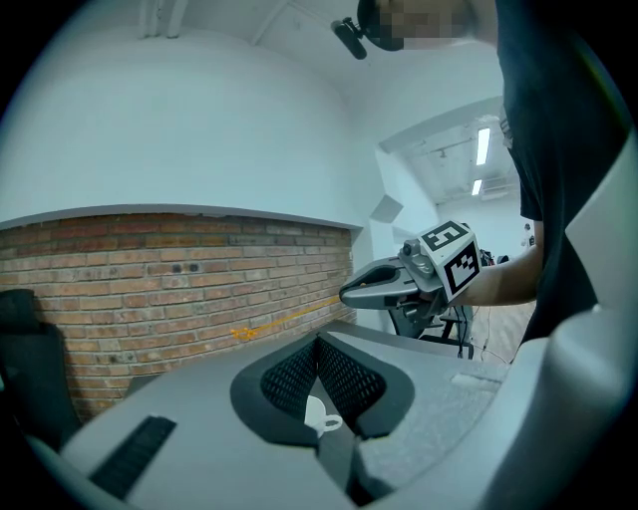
Q1. How far into the scene is the brick wall at pixel (x=180, y=290), counting from the camera, in millimetres?
A1. 469

Q2. How far from the camera would you say pixel (x=310, y=127) is, in millimetres?
A2. 828

Q3. Estimate the distance from the camera to pixel (x=235, y=267). Measure in millimetres.
A3. 631

Q4. Please determine whether pixel (x=420, y=317) is closer to the camera than pixel (x=343, y=310). Answer yes or no.
A4. yes

Q5. Is the gap between the camera and pixel (x=396, y=346) smaller than 280 millimetres? Answer yes or no.
A5. no

